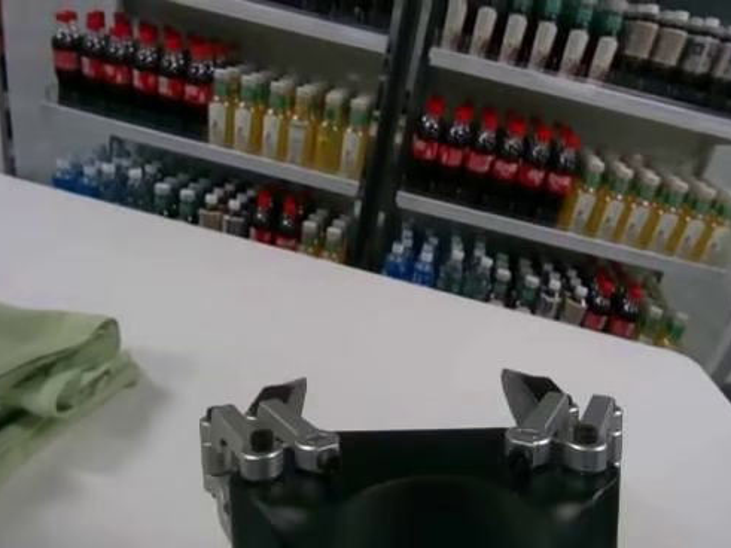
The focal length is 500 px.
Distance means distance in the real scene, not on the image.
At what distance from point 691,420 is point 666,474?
0.107m

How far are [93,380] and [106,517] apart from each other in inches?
4.31

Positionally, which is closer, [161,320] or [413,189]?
[161,320]

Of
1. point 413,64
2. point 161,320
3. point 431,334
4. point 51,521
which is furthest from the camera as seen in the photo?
point 413,64

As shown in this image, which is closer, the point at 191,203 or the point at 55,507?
the point at 55,507

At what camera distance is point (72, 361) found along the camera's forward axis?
1.174ft

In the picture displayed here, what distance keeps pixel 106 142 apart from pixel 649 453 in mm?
1780

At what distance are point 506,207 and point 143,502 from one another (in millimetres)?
1167

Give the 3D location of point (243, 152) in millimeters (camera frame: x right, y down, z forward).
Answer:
(-320, -320, 1326)

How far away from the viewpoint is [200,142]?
1.336 meters

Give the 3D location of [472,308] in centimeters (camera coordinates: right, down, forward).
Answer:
(12.9, 4.2, 58.4)

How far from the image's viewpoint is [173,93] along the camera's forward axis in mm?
1320

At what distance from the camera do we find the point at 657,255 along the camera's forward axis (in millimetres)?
1232

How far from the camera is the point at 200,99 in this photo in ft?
4.323

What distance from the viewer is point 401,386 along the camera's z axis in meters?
0.423

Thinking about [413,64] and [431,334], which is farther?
[413,64]

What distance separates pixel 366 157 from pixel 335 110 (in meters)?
0.147

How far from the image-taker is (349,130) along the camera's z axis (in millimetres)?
1284

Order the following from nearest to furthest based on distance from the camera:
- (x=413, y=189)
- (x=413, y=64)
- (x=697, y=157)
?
(x=413, y=64)
(x=413, y=189)
(x=697, y=157)

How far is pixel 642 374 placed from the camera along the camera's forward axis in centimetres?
52.2

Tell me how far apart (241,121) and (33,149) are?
0.672 metres

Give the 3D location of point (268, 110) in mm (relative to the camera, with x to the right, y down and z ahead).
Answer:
(-253, -429, 1320)

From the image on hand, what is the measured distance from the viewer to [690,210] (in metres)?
1.209
